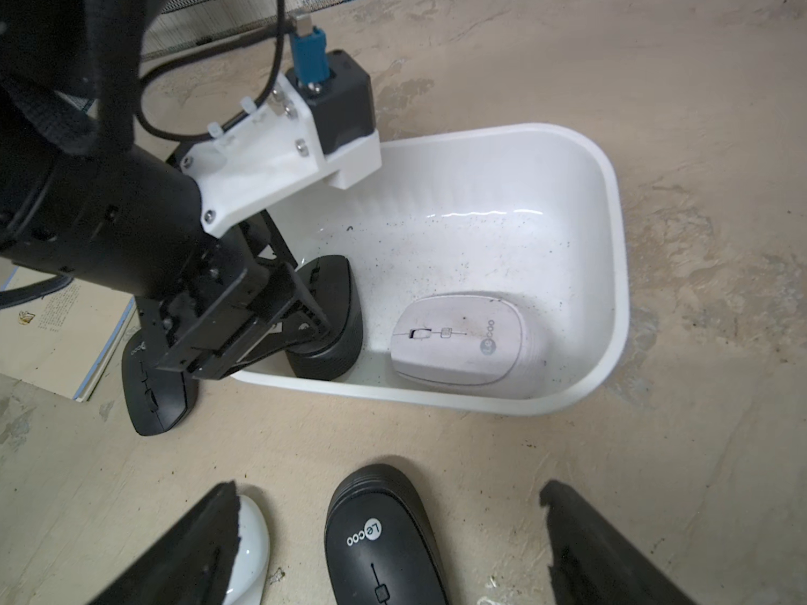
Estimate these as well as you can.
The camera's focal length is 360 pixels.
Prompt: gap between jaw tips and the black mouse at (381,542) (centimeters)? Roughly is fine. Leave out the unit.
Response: 12

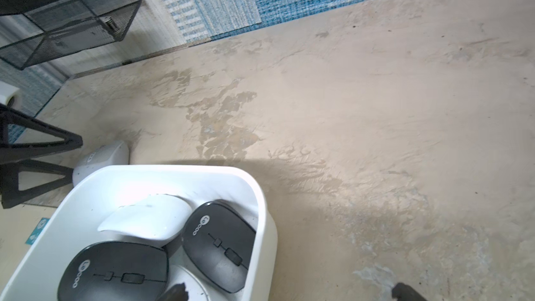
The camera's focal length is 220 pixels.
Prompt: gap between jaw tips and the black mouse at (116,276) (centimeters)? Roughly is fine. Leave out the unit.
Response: 18

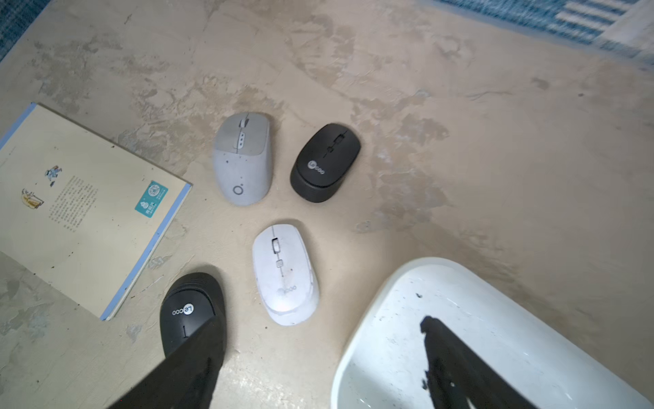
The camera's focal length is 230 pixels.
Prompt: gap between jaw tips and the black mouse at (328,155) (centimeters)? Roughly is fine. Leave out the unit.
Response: 20

